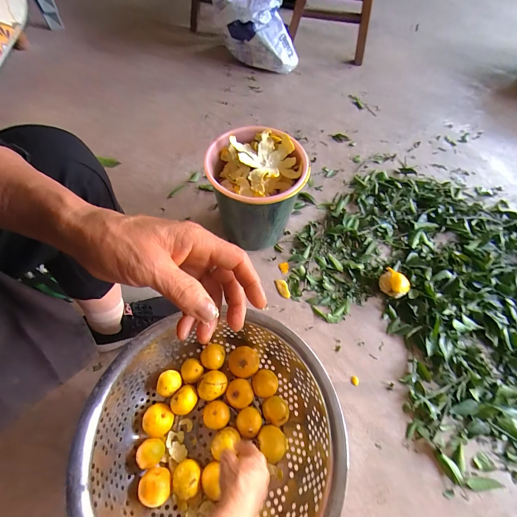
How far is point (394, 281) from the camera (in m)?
0.656
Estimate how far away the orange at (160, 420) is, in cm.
52.5
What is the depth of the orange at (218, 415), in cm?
53.3
